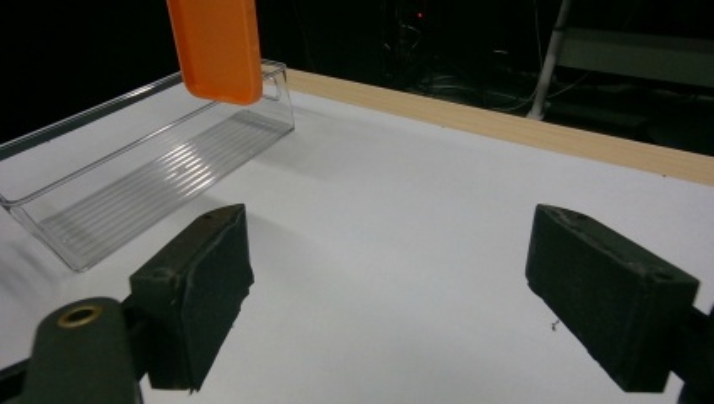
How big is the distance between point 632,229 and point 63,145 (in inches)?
22.53

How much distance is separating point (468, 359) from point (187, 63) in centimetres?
29.2

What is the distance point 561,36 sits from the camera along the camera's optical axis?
1.36 m

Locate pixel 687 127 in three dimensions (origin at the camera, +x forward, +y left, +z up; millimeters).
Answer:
(754, -688, 155)

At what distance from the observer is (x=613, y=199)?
0.29m

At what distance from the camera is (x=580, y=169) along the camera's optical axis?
327mm

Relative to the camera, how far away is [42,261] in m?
0.29

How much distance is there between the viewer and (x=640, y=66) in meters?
1.31

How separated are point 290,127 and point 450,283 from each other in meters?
0.26

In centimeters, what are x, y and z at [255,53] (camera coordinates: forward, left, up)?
(25.6, 7.1, 10.4)

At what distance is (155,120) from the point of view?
462mm

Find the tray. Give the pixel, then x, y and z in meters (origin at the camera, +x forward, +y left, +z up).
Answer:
(127, 169), at (0.379, 0.238, 0.034)

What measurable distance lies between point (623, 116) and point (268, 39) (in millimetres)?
1533

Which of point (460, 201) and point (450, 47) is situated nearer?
point (460, 201)

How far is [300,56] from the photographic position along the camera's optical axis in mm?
1531

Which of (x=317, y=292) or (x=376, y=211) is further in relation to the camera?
(x=376, y=211)

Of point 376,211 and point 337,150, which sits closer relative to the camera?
point 376,211

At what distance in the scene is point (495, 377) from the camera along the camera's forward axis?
19.9cm
